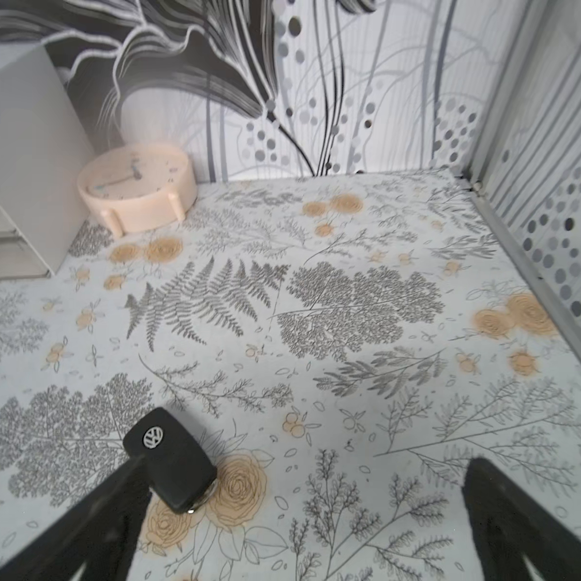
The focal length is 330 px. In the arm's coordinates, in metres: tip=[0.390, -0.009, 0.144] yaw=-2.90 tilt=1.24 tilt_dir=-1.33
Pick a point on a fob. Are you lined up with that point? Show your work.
Fob: pixel (180, 468)
Spot straight below the gripper: (308, 553)
Gap right in the picture ~ -0.079 m
Gap up in the picture ~ 0.037 m
Picture right, in the arm's axes = (cos(yaw), sin(yaw)) = (cos(-2.90), sin(-2.90)) = (-0.971, -0.239)
Picture up, in the arm's axes = (-sin(yaw), cos(yaw)) = (0.239, -0.971)
Move = gap right * picture right + gap up * picture up = -0.079 * (-0.971, -0.239) + 0.037 * (0.239, -0.971) = (0.086, -0.017) m
New position = tip + move = (0.390, -0.009) + (0.086, -0.017) = (0.476, -0.026) m
Distance to move = sqrt(0.086**2 + (-0.017)**2) = 0.088 m
Lined up (within 0.02 m)? 0.088 >= 0.02, so no
